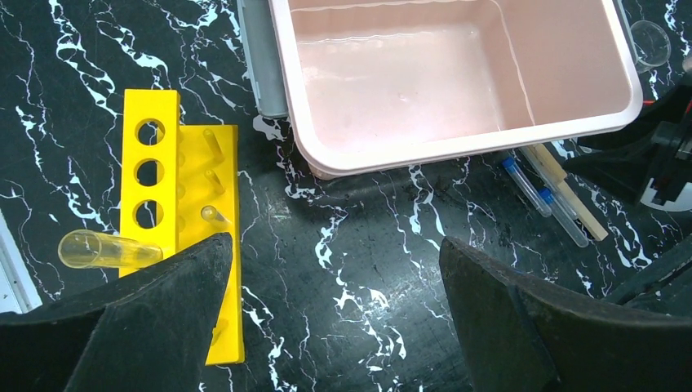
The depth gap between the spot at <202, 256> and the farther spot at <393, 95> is 291 mm.
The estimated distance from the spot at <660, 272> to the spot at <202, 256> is 556 mm.
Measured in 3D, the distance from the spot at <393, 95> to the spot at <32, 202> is 382 mm.
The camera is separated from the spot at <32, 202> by 328 mm.
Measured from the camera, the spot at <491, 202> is 410 mm away.
